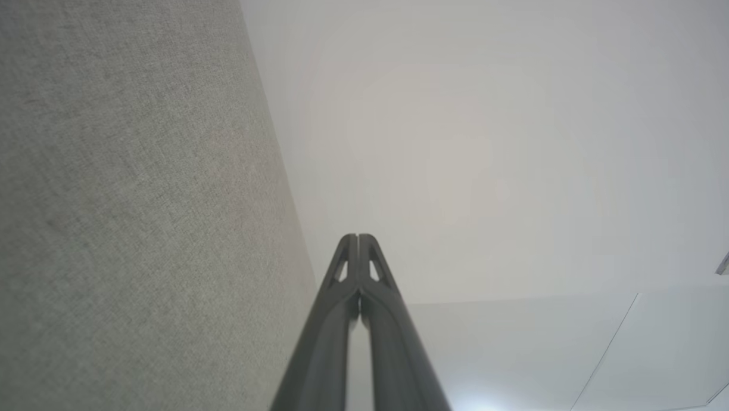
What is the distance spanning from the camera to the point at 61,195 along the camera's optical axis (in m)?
0.12

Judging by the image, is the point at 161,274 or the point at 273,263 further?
the point at 273,263

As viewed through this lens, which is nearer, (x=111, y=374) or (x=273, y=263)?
(x=111, y=374)

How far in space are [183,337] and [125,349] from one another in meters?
0.04

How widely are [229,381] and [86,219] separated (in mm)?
172

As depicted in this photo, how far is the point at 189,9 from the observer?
21.4cm

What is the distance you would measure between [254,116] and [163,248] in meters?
0.19

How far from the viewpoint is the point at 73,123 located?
127 mm

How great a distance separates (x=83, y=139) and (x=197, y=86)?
105 millimetres

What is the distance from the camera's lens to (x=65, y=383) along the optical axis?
0.12 metres

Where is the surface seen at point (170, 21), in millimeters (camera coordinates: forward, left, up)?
(191, 136, 128)

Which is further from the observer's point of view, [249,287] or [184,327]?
[249,287]

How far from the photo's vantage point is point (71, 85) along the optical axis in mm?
126

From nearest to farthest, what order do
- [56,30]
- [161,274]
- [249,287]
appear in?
[56,30] → [161,274] → [249,287]

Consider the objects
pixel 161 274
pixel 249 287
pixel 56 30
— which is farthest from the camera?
pixel 249 287

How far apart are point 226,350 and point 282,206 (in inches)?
7.23

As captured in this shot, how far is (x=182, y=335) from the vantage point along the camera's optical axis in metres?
0.19

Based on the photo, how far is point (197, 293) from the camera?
204 mm

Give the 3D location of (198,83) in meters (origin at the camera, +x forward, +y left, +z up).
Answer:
(0.219, 0.129, 0.095)

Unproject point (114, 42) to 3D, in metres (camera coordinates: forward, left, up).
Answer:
(0.147, 0.137, 0.089)

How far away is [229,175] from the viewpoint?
0.25 m

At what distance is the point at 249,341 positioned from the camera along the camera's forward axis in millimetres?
268

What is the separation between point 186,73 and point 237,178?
3.68 inches
